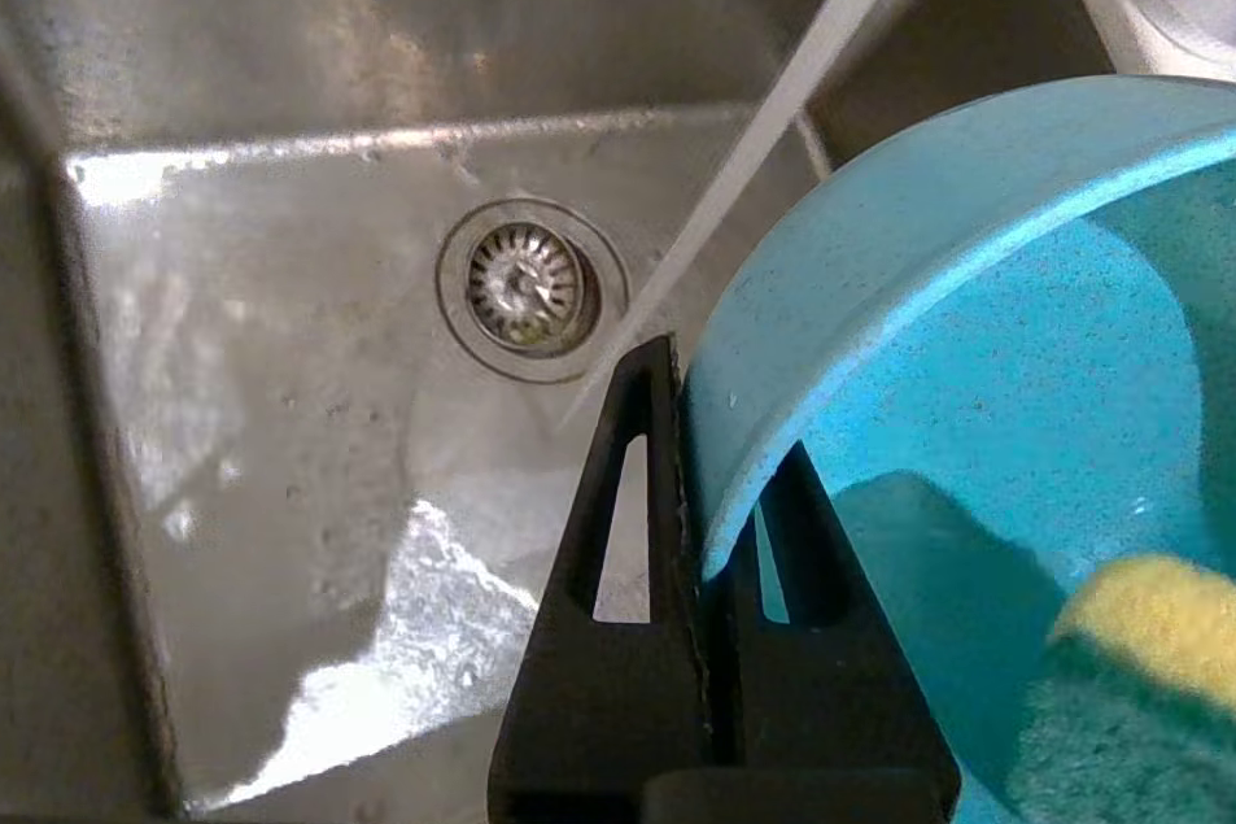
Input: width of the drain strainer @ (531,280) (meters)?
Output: 0.102 meters.
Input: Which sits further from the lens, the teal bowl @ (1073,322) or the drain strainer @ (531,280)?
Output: The drain strainer.
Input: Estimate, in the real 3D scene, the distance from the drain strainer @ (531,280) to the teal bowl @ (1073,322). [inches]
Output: 14.7 inches.
